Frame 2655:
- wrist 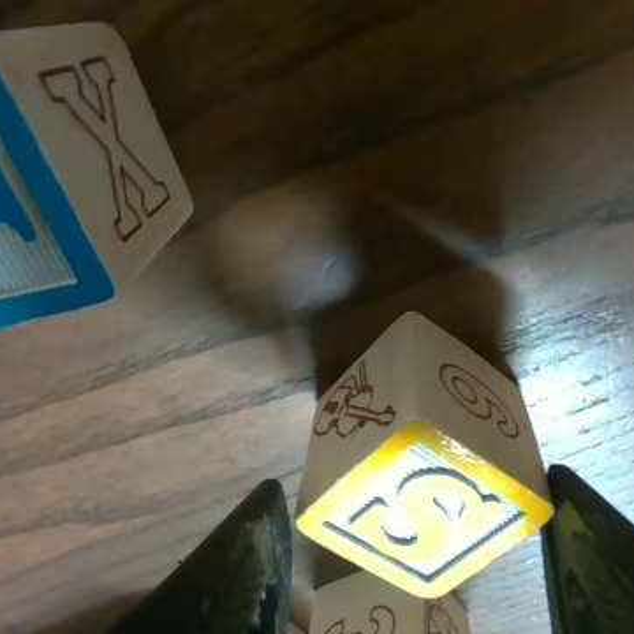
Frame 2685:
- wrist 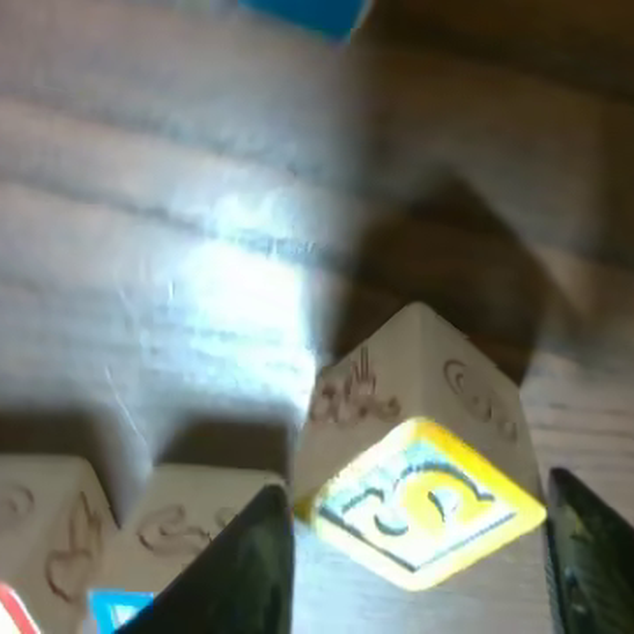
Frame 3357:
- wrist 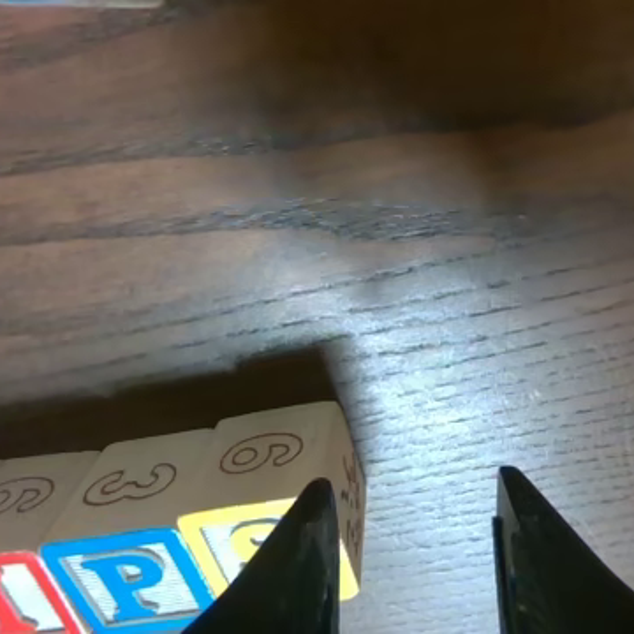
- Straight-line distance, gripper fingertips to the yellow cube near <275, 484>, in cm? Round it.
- 3 cm
